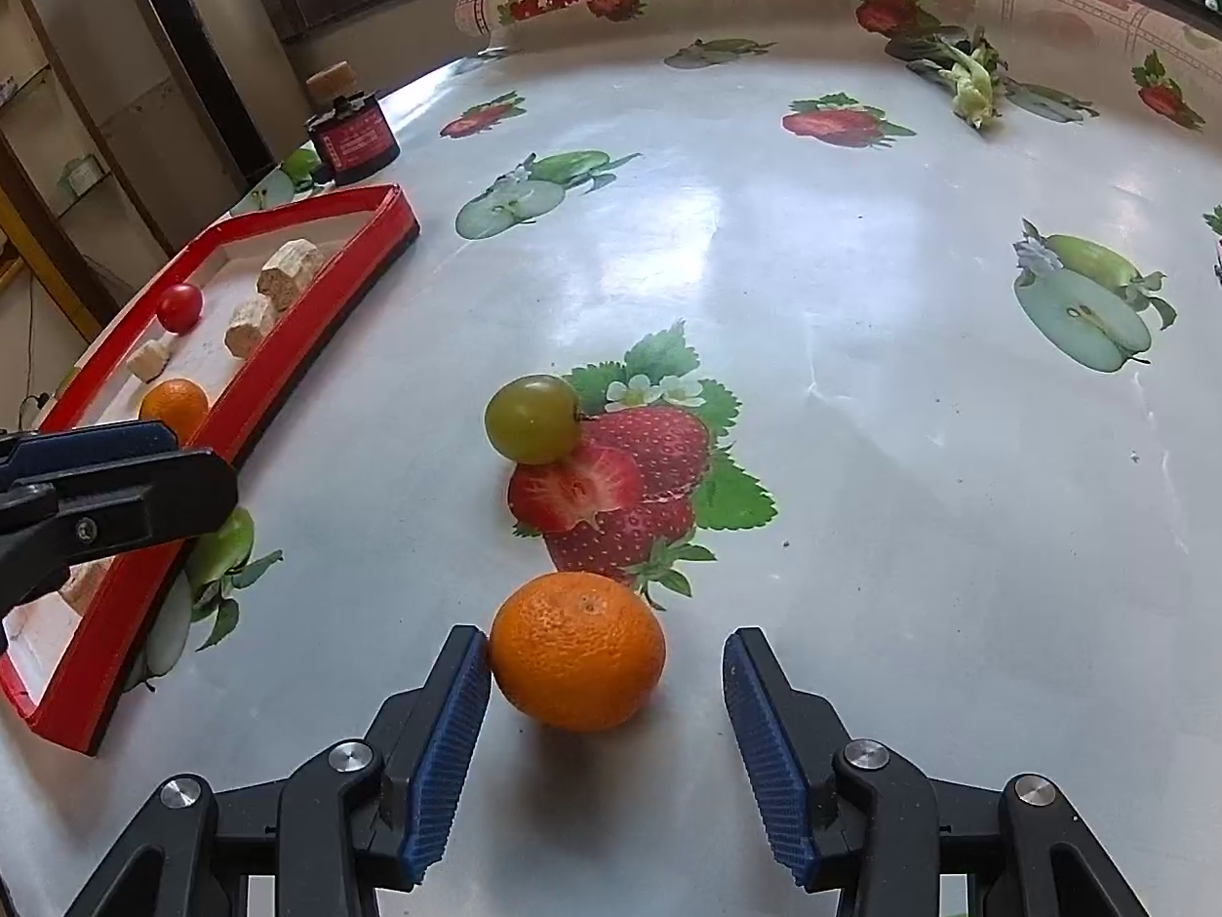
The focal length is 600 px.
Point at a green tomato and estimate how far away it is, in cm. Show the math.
Location: (530, 419)
Opposite edges: (527, 375), (536, 465)
Apparent size = √((536 − 527)² + (465 − 375)²) = 90 px
Actual size ≈ 2.5 cm
Distance from the camera = focal length × actual size / apparent size = 600 × 2.5 / 90 = 16.7 cm
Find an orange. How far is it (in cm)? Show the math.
Location: (578, 649)
Opposite edges: (498, 611), (653, 689)
Apparent size = √((653 − 498)² + (689 − 611)²) = 174 px
Actual size ≈ 3.5 cm
Distance from the camera = focal length × actual size / apparent size = 600 × 3.5 / 174 = 12.1 cm
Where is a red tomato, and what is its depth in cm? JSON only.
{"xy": [177, 309], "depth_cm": 28.9}
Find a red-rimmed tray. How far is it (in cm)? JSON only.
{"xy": [232, 253], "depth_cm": 34.5}
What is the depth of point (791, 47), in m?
0.377
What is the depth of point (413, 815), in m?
0.070
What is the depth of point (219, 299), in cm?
31.6
